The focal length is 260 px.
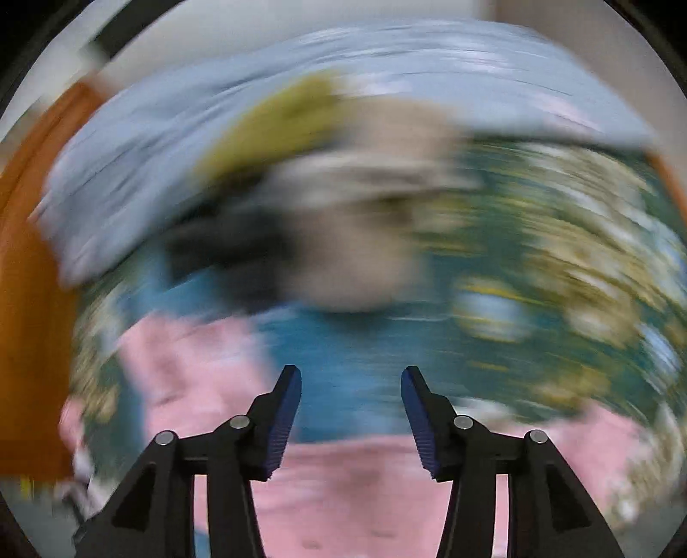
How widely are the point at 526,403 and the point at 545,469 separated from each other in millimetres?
216

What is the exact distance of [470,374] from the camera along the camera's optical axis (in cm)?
23.4

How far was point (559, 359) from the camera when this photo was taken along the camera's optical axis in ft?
0.686

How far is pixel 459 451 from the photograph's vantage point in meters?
0.067

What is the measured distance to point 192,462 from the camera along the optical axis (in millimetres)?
61

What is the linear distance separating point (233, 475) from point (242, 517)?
0.014m

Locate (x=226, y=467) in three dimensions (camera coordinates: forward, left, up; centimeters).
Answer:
(5.8, 3.4, -4.7)

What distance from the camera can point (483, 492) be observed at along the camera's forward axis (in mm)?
48

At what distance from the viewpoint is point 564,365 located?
206 mm

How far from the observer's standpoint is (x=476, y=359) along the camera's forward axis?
23.5cm

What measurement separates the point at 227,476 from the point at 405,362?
21.5 centimetres

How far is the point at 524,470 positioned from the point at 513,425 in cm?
21.4

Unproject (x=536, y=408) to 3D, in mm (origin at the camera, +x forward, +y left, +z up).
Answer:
(209, -199, -114)

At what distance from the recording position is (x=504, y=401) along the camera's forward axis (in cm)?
22.1

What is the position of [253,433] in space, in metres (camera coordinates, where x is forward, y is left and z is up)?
(0.076, 0.031, -0.044)

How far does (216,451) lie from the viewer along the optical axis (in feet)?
0.206
